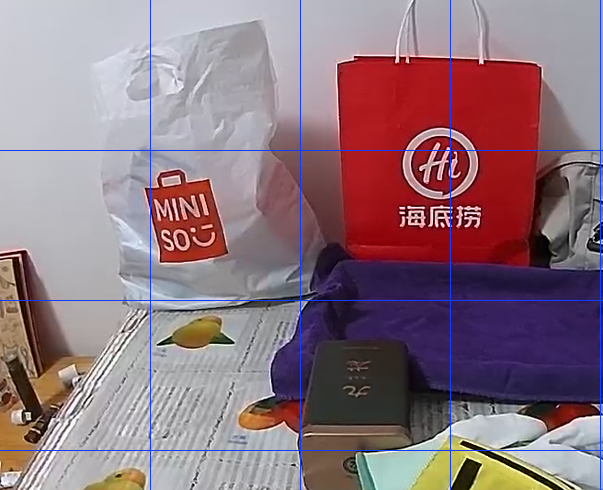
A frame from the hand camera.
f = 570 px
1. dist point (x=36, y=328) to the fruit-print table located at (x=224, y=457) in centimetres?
Around 66.4 centimetres.
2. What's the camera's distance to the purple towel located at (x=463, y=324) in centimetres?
Around 59.1 centimetres.
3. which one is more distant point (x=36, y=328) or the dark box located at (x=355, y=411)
Point (x=36, y=328).
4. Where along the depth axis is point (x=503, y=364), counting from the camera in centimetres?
Around 46.3 centimetres.
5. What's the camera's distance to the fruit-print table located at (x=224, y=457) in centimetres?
Around 44.7 centimetres.
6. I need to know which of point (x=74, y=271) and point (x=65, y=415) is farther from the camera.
Point (x=74, y=271).
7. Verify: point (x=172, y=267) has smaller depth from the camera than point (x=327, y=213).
Yes.
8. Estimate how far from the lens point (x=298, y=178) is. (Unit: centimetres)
Around 78.1 centimetres.
